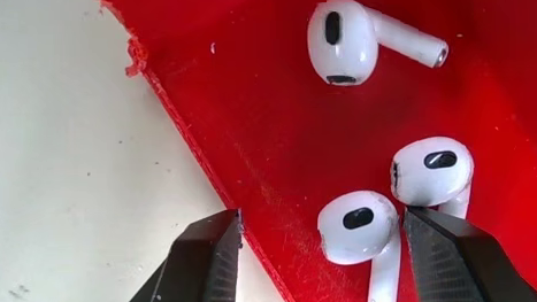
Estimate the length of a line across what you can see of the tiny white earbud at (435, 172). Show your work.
Real size ≈ 1.8 cm
Endpoints: (392, 163), (470, 181)
Apparent size = sqrt((470 - 392)^2 + (181 - 163)^2) = 80 px
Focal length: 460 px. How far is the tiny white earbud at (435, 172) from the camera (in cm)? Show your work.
Depth = focal length * real size / apparent size = 460 * 1.8 / 80 = 10.3 cm
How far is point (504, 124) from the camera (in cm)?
13.0
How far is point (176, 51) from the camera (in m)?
0.124
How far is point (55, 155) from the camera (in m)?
0.131
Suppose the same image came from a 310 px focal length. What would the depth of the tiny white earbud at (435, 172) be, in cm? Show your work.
Depth = focal length * real size / apparent size = 310 * 1.8 / 80 = 7.0 cm
